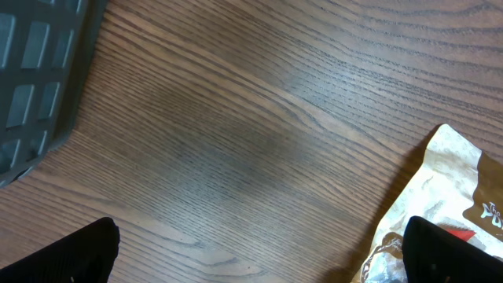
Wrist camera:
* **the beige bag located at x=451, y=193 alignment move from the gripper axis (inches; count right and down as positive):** (6, 2)
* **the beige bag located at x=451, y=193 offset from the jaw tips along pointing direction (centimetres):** 8
